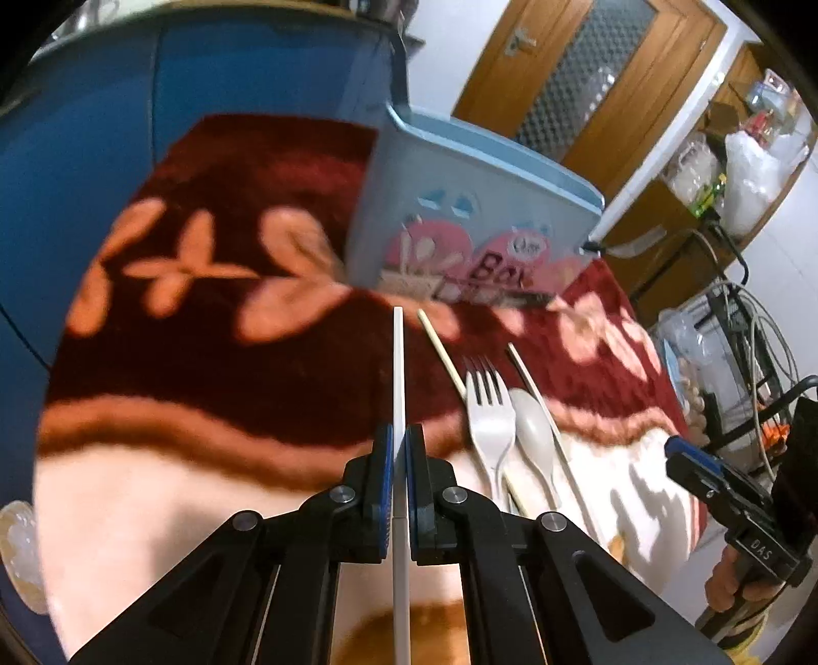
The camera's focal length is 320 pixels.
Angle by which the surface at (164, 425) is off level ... 0 deg
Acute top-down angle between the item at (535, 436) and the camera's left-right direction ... 73 deg
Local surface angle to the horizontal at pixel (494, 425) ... 11 deg
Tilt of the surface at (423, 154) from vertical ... 2 deg
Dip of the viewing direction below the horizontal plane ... 49 deg
